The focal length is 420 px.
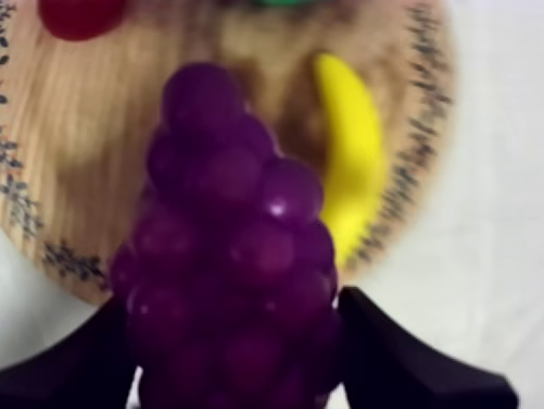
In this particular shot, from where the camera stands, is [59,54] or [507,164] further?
[507,164]

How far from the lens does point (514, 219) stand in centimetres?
30.6

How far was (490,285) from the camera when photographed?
319 mm

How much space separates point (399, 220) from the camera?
266 millimetres

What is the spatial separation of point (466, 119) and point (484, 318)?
0.580 feet

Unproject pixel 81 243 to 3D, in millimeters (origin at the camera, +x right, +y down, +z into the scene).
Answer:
(-109, 22, 226)

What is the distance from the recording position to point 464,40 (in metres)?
0.25

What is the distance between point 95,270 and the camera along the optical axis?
23.0 centimetres

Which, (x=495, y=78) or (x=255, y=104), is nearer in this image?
(x=255, y=104)

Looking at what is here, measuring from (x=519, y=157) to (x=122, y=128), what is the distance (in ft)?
0.94

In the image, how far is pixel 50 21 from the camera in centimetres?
17.1

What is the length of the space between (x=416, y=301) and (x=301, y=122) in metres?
0.16

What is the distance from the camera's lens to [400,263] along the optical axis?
0.29 m

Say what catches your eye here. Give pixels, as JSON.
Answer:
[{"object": "grapes", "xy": [231, 250]}]

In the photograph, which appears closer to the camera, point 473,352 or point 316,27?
point 316,27

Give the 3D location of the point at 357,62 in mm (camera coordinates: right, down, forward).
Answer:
(52, -85, 241)

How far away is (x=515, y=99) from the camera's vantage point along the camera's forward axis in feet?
0.91

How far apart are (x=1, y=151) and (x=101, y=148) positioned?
0.197ft
